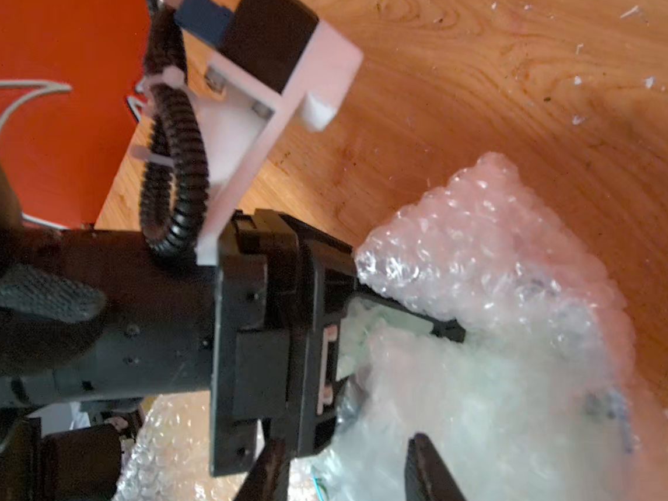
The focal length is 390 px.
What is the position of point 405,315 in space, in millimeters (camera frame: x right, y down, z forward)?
(31, 25, 167)

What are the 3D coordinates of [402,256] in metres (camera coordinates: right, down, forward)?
(0.027, 0.002, 0.151)

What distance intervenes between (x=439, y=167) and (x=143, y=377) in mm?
166

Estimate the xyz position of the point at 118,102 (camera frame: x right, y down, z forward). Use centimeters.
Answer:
(-26.8, -17.3, 49.6)

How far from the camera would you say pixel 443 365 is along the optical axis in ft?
0.545

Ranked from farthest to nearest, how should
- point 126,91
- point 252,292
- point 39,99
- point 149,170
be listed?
point 126,91 → point 39,99 → point 149,170 → point 252,292

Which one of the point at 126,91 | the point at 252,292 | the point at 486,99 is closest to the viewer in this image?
the point at 252,292

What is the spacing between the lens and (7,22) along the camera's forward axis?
0.404 meters

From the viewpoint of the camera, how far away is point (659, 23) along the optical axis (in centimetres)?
15.4

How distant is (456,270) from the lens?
0.474ft

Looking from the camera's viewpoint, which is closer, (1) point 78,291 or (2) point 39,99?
(1) point 78,291

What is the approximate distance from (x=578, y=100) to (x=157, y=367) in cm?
20.1

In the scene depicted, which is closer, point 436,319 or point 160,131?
point 160,131

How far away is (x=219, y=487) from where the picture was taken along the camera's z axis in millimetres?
292

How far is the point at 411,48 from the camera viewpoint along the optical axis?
0.770 feet

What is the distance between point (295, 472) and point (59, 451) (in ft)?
0.731

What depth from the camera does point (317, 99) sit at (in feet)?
0.444

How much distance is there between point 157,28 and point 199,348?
10.1cm

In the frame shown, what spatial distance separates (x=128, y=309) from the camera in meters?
0.132

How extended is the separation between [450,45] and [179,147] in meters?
0.168

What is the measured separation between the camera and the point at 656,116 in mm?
152

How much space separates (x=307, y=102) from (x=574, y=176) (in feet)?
0.398
